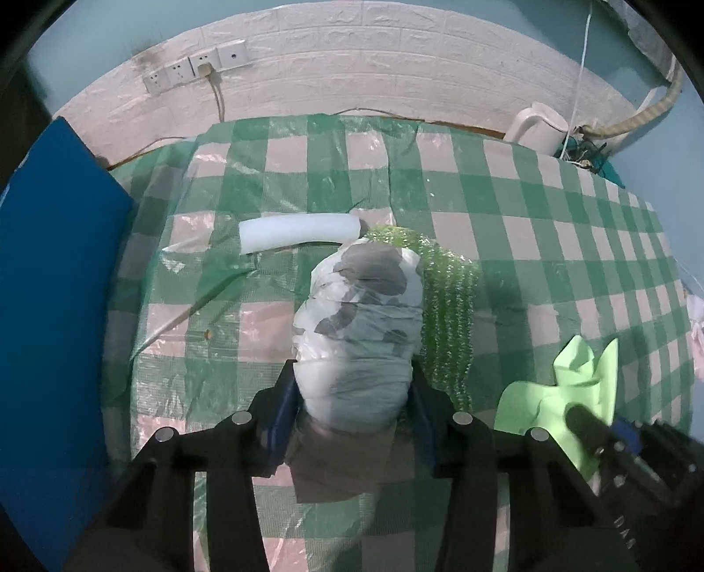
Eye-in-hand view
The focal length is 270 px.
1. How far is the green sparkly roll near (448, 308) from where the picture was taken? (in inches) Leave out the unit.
5.7
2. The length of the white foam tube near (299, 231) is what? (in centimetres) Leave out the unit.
7.0
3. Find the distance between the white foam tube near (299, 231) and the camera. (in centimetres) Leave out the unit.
14.8
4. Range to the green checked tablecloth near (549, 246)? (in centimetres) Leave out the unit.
17.1
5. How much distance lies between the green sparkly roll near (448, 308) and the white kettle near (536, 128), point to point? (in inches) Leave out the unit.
27.0
